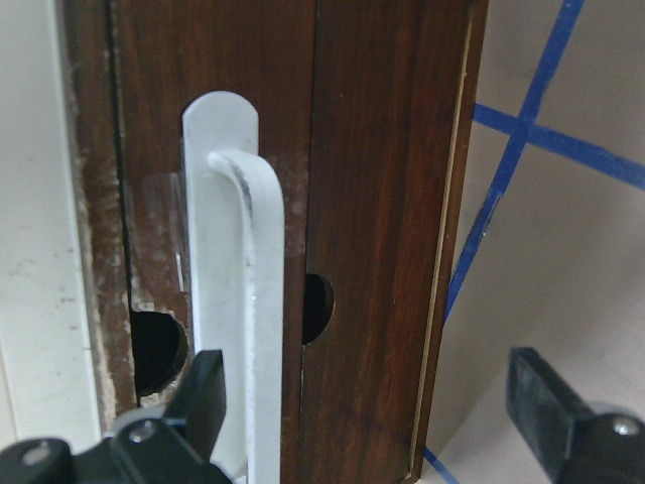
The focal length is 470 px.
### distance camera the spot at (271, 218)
160 millimetres.

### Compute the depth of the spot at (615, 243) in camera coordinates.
222 millimetres.

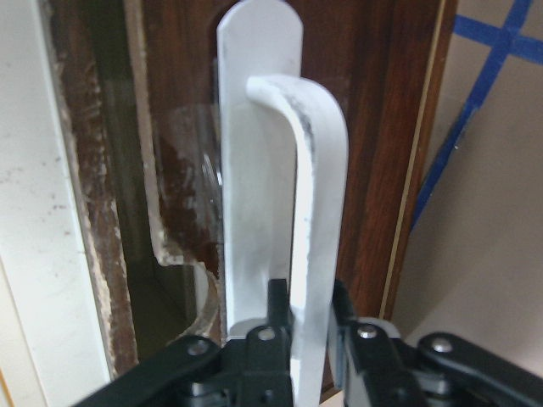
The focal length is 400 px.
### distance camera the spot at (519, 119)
209 millimetres.

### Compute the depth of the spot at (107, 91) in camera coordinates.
134 millimetres.

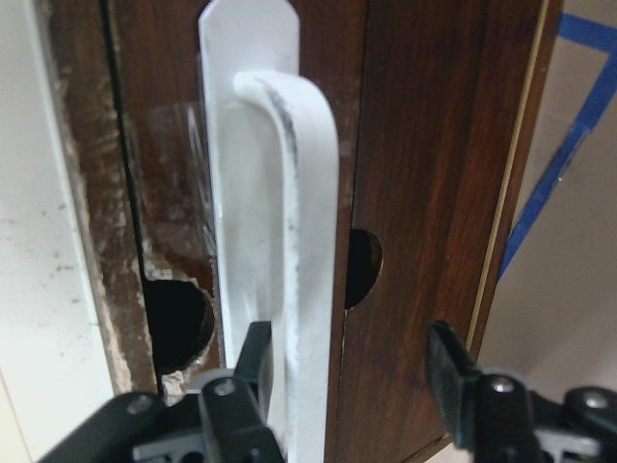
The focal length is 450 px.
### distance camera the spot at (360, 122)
160 millimetres.

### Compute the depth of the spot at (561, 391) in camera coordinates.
245 millimetres.

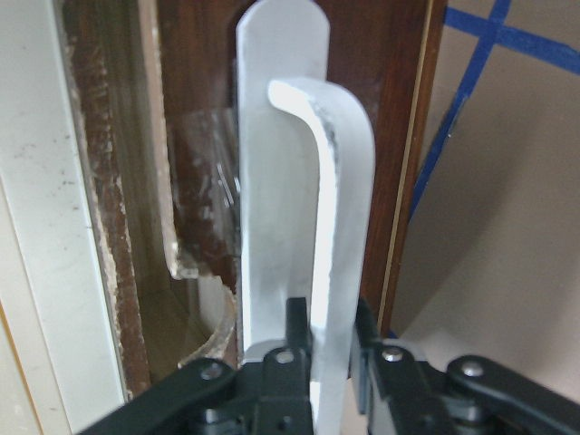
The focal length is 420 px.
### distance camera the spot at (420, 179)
289 millimetres.

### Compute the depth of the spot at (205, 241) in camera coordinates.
130 millimetres.

